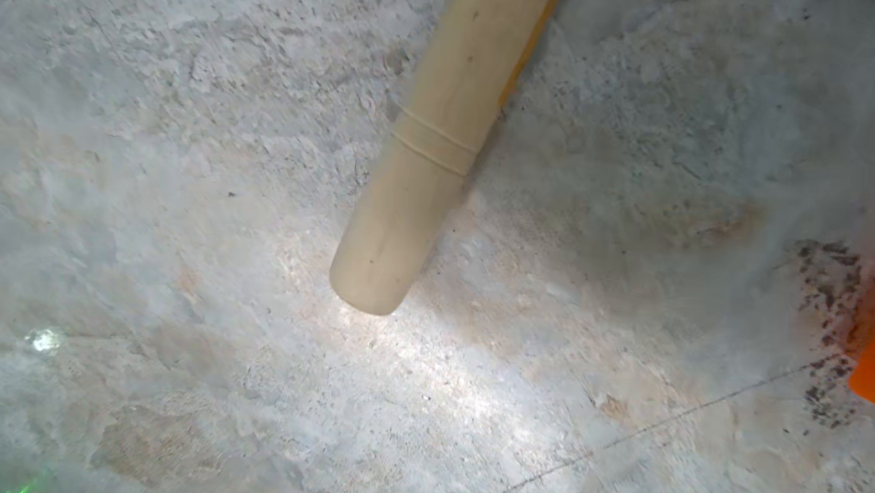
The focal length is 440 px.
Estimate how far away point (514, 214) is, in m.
0.130
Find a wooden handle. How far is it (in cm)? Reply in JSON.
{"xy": [431, 119], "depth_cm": 10.3}
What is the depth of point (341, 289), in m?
0.121
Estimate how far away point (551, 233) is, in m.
0.130
